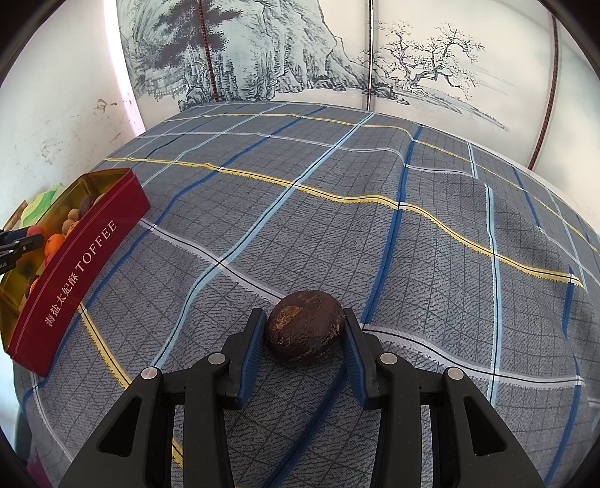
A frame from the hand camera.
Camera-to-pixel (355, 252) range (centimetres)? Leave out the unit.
16.0
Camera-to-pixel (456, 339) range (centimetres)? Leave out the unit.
11.2
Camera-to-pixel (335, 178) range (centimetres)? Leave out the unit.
22.6
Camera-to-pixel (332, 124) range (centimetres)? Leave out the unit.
34.3
